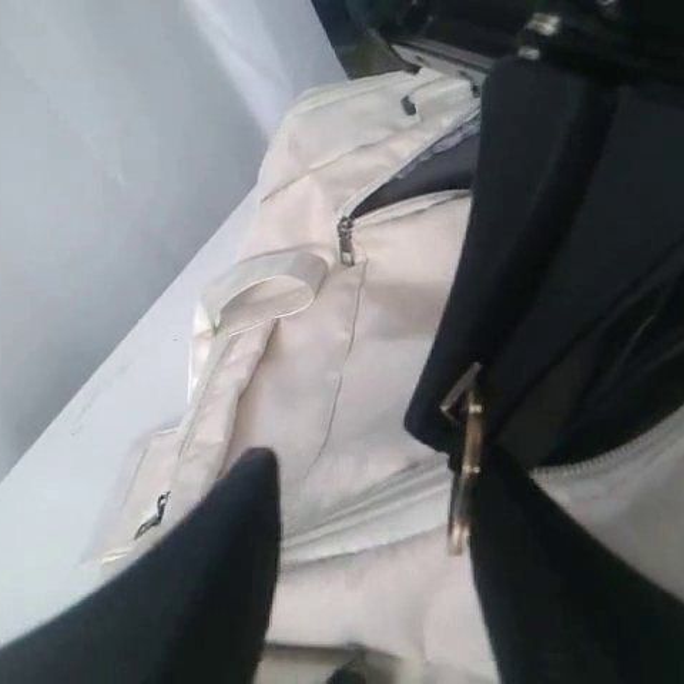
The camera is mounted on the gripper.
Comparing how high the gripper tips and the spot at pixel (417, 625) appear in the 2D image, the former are higher.
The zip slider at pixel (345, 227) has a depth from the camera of 17.9 inches.
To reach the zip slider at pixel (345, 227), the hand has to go left.
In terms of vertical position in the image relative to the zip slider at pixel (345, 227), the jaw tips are further down.
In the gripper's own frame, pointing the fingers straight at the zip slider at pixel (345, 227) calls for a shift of 0.5 inches to the left and 1.5 inches down.
